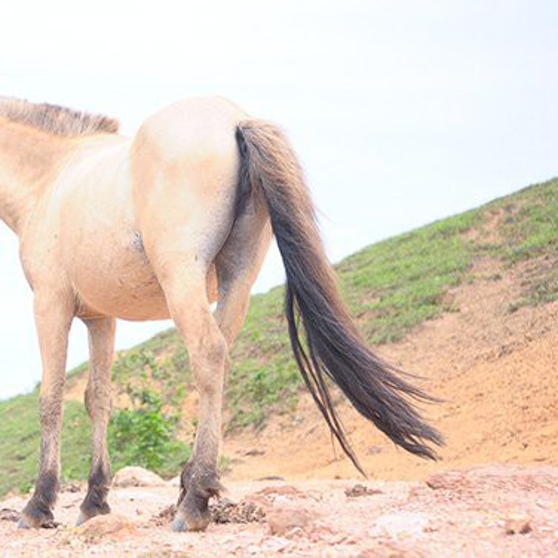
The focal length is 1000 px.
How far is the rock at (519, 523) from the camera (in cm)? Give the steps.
Endpoints: (502, 525), (532, 525)
Physical span ~ 13.5 cm
Span in pixels = 532 - 502 = 30 px
Distance from the camera = focal length * physical span / span in pixels = 1000 * 13.5 / 30 = 450.0 cm
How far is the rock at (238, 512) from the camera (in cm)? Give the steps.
Endpoints: (210, 511), (265, 511)
Physical span ~ 32.1 cm
Span in pixels = 265 - 210 = 55 px
Distance from the camera = focal length * physical span / span in pixels = 1000 * 32.1 / 55 = 583.6 cm
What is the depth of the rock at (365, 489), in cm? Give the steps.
Endpoints: (344, 494), (381, 489)
Physical span ~ 28.1 cm
Span in pixels = sqrt((381 - 344)**2 + (494 - 489)**2) = 37 px
Distance from the camera = focal length * physical span / span in pixels = 1000 * 28.1 / 37 = 759.5 cm
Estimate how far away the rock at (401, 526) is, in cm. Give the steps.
Endpoints: (373, 526), (430, 522)
Physical span ~ 27.5 cm
Span in pixels = sqrt((430 - 373)**2 + (526 - 522)**2) = 57 px
Distance from the camera = focal length * physical span / span in pixels = 1000 * 27.5 / 57 = 482.5 cm
